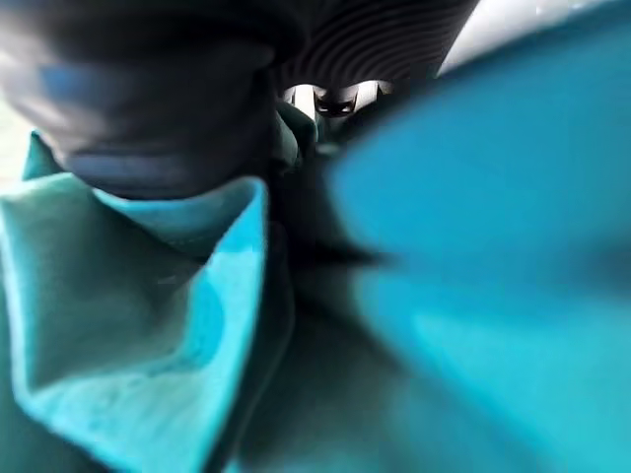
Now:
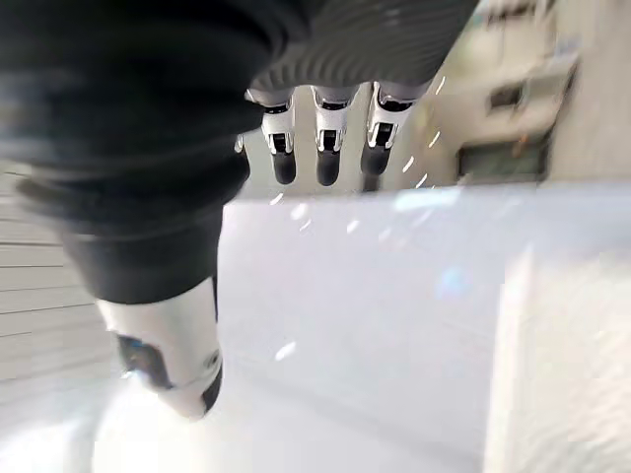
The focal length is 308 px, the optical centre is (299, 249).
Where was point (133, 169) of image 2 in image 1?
on the gripper
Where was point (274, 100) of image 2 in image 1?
moved
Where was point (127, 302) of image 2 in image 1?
on the gripper
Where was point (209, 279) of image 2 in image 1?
on the gripper
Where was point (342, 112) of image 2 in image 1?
moved
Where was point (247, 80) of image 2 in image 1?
on the gripper
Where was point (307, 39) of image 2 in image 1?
on the gripper
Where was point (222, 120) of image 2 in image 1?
on the gripper
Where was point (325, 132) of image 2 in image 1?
moved
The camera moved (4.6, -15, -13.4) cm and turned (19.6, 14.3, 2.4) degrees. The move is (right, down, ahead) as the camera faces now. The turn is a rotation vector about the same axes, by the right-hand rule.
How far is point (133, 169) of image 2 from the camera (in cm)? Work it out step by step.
Match in image 1: it moves with the camera, so can't triangulate
Estimated depth ~ 5.1 cm
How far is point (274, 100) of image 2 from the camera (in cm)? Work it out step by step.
Match in image 1: it moved, so can't triangulate
Estimated depth ~ 13.7 cm
